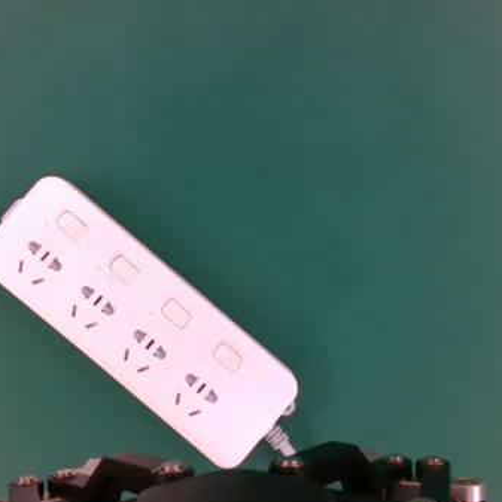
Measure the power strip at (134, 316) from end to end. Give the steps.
Actual size ≈ 21.0 cm
Opposite edges: (9, 211), (268, 428)
Apparent size = √((268 − 9)² + (428 − 211)²) = 338 px
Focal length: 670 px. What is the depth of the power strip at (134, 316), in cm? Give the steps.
Depth = focal length × actual size / apparent size = 670 × 21.0 / 338 = 41.6 cm
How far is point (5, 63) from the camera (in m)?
0.439
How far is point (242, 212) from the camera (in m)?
0.446
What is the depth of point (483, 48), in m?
0.447
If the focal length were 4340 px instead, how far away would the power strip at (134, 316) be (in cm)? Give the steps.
Depth = focal length × actual size / apparent size = 4340 × 21.0 / 338 = 269.6 cm
